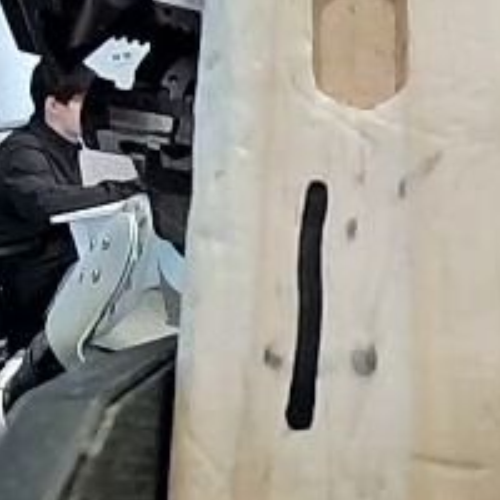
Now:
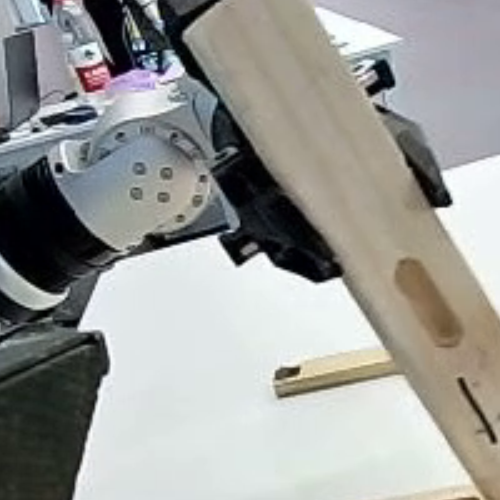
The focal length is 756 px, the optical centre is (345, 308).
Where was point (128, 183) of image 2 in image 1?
moved
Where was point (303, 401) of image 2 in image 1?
out of view
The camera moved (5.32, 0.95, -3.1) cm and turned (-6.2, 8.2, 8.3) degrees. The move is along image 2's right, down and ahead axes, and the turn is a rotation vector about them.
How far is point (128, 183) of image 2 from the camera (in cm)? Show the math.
In image 1: it moved, so can't triangulate
Depth by eye ~ 35.2 cm
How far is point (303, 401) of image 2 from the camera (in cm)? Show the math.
In image 1: out of view, so can't triangulate
Depth by eye ~ 50.6 cm
